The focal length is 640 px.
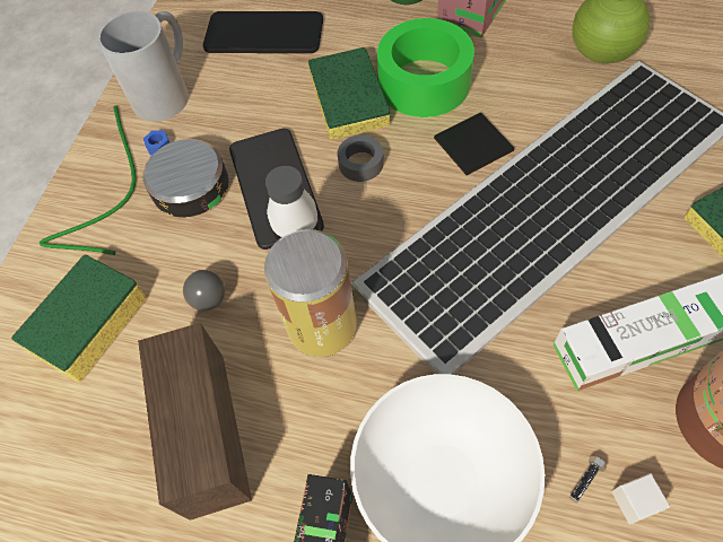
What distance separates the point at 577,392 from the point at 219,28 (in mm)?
611

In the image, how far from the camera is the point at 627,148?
0.668m

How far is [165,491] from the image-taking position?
1.527 feet

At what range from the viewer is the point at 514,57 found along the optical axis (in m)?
0.767

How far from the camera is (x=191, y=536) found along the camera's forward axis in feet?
1.709

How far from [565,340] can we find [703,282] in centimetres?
13.6

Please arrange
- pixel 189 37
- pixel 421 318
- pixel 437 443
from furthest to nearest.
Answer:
pixel 189 37 → pixel 421 318 → pixel 437 443

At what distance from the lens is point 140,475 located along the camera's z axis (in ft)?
1.797

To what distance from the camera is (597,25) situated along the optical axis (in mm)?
699

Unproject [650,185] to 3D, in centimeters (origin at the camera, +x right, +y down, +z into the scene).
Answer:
(29.2, -8.6, 64.4)

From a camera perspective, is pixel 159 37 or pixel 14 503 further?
pixel 159 37

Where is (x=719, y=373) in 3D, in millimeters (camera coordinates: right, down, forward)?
(265, 76, 472)

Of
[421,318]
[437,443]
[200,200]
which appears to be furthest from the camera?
[200,200]

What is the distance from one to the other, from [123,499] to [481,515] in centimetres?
29.9

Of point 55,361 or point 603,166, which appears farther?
point 603,166

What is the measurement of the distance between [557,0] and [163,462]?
2.339 ft

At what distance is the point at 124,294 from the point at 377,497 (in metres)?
0.297

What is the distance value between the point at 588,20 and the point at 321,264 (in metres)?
0.443

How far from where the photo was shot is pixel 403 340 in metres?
0.589

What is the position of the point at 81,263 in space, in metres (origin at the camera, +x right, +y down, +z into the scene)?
(-0.270, -0.007, 0.617)

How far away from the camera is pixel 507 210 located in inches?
25.26

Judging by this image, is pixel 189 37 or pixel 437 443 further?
pixel 189 37

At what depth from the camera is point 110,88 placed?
0.782 m
